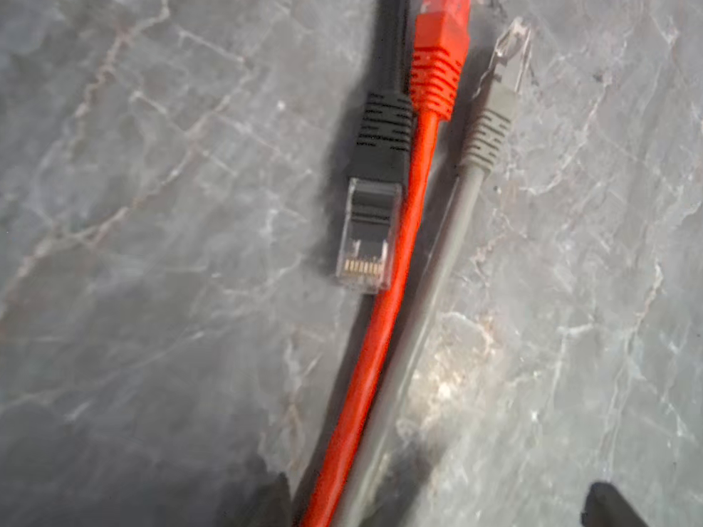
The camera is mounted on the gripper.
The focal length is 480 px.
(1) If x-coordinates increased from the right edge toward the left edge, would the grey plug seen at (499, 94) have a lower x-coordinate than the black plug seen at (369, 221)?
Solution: Yes.
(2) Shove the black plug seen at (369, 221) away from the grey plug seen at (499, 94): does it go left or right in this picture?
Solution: Left.
